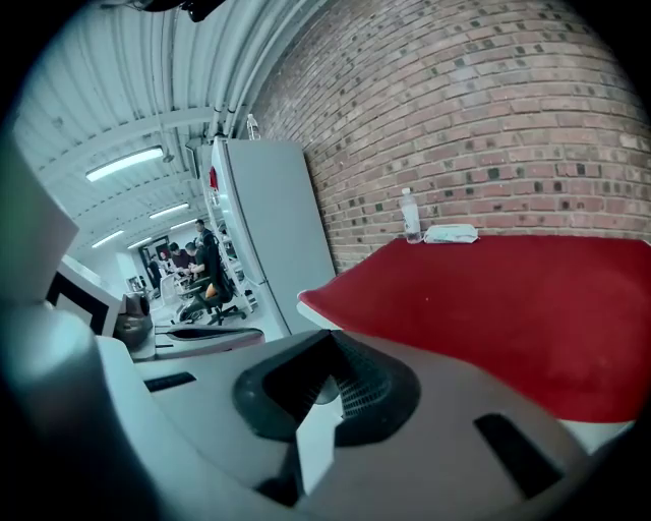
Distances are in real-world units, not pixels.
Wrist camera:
Between the point at (243, 165) and the point at (393, 320), the distance is 37 inches.
Between the point at (393, 320) and the point at (230, 203), the object deeper in the scene is the point at (230, 203).
Seen from the camera, the point at (314, 222) lies at a depth of 40 inches.
